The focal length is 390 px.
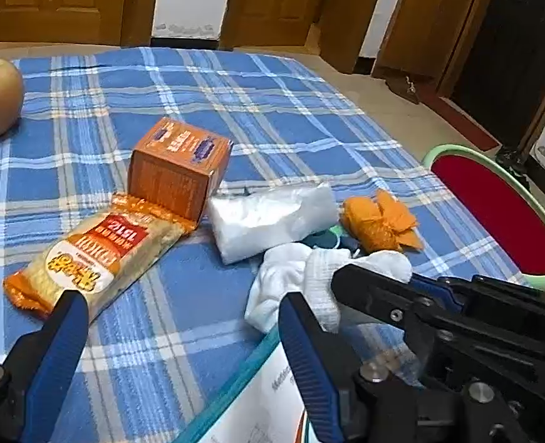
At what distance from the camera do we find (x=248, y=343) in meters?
0.189

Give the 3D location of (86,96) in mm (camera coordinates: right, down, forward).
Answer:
(-165, -113, 304)

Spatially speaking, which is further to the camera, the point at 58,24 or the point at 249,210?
the point at 58,24

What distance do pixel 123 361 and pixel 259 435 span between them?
7.1 cm

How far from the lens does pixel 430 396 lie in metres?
0.078

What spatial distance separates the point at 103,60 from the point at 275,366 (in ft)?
1.180

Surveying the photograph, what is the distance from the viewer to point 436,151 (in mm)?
476

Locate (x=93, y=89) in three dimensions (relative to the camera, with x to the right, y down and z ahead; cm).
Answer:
(-16.4, -12.4, 31.7)

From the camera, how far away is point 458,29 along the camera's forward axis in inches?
95.69

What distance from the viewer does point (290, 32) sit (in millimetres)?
2315

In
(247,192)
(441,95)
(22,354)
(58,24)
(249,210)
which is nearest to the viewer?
(22,354)

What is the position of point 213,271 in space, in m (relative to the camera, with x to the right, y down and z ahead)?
(-0.033, 0.028, 0.214)

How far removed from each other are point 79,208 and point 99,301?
3.04 inches

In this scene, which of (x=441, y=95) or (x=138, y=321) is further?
(x=441, y=95)

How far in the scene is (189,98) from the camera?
35.0cm

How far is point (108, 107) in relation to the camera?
30.3cm

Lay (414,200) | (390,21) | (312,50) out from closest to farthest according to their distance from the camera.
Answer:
(414,200) → (390,21) → (312,50)

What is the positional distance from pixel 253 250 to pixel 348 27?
2.382 meters

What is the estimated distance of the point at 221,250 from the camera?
20.7 cm

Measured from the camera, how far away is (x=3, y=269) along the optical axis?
0.165 metres

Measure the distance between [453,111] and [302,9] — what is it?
1311 millimetres

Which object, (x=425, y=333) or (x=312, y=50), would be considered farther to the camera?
(x=312, y=50)

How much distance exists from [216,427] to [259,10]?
2315 mm
